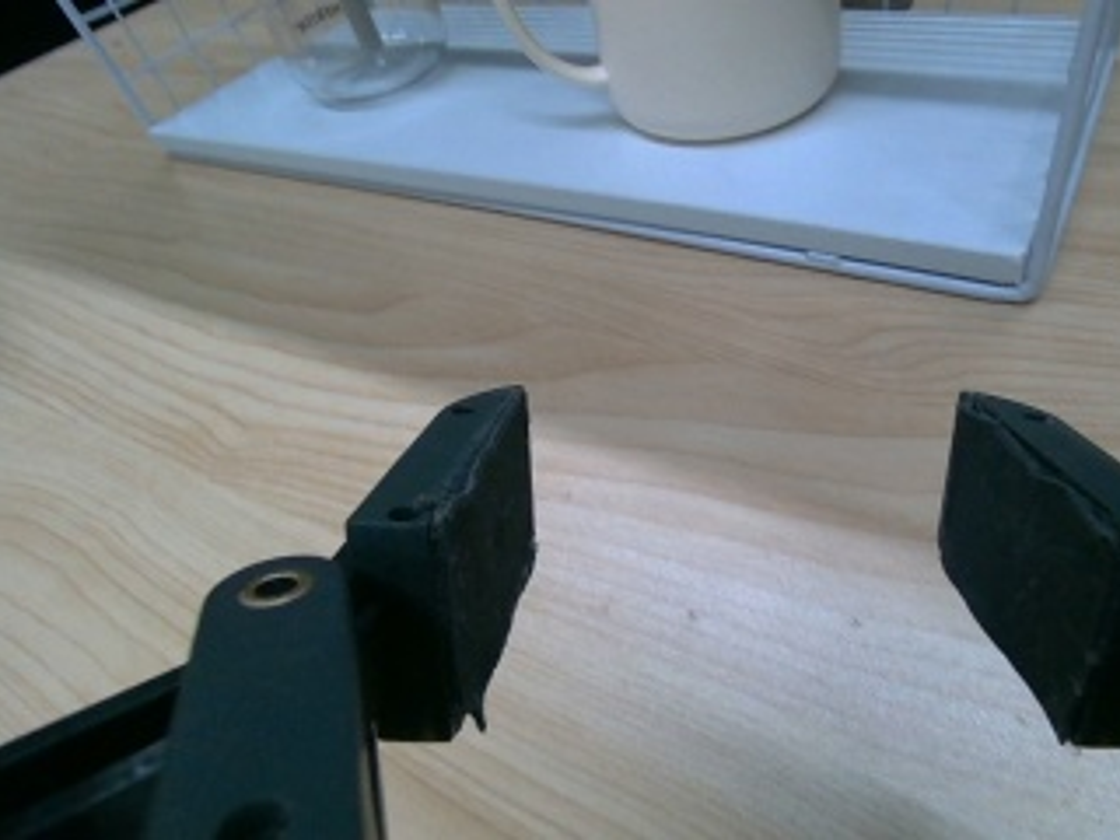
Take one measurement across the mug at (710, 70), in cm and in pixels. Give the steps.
Actual size ≈ 9.7 cm
Endpoints: (547, 70), (834, 70)
Size in the image = 834 − 547 = 287 px
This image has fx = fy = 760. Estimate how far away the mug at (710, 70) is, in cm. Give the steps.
Depth = focal length × actual size ÷ size in the image = 760 × 9.7 ÷ 287 = 25.7 cm
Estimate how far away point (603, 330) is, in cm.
22.7
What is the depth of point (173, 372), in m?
0.250
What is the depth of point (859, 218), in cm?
21.8
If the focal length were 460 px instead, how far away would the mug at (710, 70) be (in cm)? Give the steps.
Depth = focal length × actual size ÷ size in the image = 460 × 9.7 ÷ 287 = 15.5 cm
